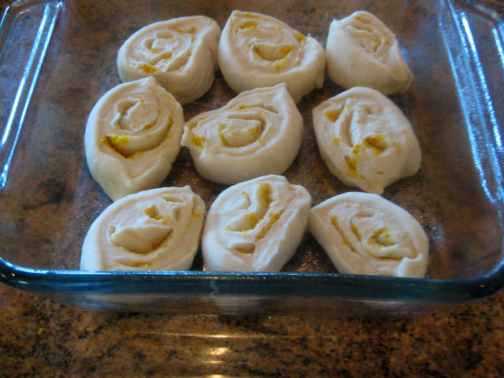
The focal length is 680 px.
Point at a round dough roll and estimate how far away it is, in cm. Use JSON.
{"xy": [133, 137], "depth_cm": 33.6}
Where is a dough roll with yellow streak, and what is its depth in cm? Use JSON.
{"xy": [146, 231], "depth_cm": 30.3}
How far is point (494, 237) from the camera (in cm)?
29.9
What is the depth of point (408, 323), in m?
0.299
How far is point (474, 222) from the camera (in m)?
0.314
